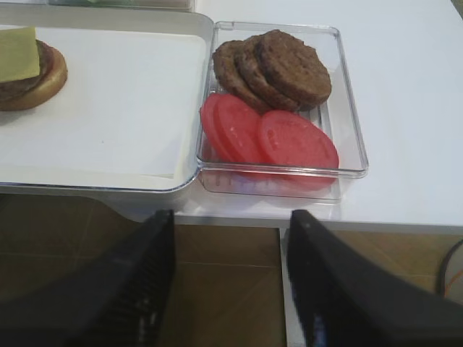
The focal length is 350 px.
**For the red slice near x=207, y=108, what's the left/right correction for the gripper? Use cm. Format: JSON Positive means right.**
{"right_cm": -1.9}

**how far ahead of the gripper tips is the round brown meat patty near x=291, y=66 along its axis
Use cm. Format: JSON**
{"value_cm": 24.6}

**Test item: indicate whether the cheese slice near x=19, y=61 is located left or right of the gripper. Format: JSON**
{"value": "left"}

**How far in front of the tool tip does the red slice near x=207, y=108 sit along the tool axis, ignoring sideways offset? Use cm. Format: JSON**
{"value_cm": 17.8}

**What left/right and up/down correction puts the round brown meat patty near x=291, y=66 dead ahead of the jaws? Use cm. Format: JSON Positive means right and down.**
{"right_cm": 5.8, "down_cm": -2.8}

